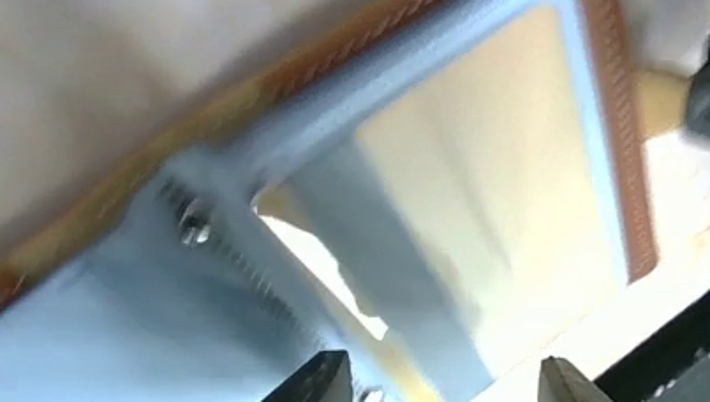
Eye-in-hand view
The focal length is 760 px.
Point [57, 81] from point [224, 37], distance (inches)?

0.9in

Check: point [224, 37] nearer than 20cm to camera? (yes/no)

yes

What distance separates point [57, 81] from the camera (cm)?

10.5cm

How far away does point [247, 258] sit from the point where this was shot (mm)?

129mm

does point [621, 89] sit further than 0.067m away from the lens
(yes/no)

yes

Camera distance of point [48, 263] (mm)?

119mm

